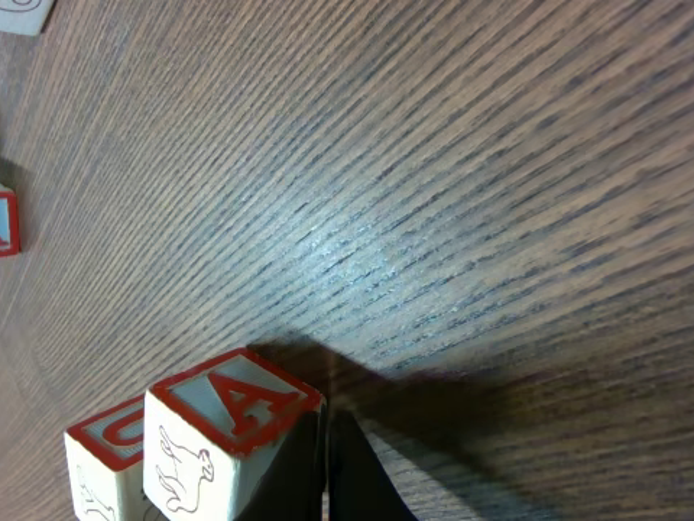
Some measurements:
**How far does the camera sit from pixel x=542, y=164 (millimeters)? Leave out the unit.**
75

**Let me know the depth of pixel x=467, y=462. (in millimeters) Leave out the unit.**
92

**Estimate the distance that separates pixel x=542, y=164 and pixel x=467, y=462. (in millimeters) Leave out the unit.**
58

